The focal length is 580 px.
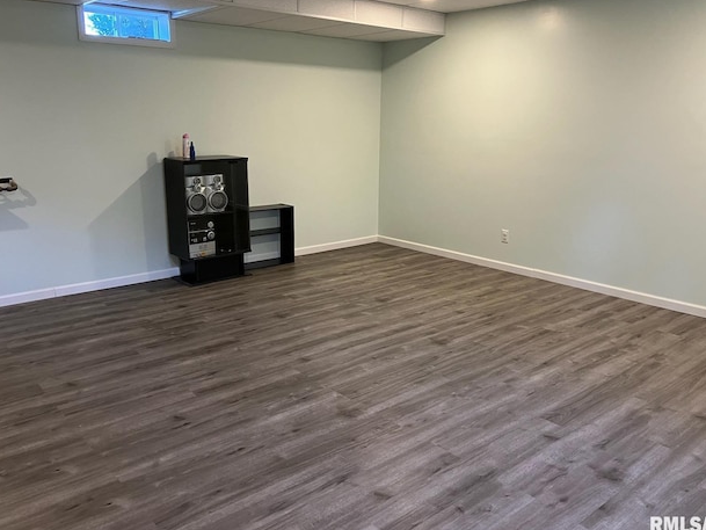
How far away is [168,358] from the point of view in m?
3.62

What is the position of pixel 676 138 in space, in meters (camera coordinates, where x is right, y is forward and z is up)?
(2.45, 4.43, 0.96)

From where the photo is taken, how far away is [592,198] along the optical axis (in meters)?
5.00

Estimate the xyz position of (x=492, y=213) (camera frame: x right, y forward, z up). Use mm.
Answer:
(1391, 5833, 510)

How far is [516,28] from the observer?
17.5 feet

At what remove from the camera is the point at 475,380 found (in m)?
3.35

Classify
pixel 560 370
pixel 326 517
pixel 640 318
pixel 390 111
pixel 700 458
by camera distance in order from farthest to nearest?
1. pixel 390 111
2. pixel 640 318
3. pixel 560 370
4. pixel 700 458
5. pixel 326 517

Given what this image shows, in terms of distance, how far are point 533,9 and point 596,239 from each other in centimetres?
210

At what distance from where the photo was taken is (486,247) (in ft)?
19.5

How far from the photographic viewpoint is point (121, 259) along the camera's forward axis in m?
5.15

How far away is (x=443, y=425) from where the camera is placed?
2.86 m

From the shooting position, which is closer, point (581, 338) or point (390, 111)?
point (581, 338)

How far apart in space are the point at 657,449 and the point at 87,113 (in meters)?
4.61

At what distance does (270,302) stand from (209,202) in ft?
3.68

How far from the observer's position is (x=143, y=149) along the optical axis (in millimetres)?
5095

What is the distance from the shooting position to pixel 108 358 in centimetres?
362

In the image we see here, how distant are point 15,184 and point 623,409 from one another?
173 inches

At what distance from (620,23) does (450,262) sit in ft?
8.74

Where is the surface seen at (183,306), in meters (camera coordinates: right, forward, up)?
(-1.35, 4.63, -0.33)

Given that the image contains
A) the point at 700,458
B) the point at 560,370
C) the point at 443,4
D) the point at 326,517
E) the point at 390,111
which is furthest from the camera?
the point at 390,111

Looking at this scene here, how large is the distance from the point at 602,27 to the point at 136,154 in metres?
4.04

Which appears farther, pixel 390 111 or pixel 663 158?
pixel 390 111

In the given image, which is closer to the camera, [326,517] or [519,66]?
[326,517]
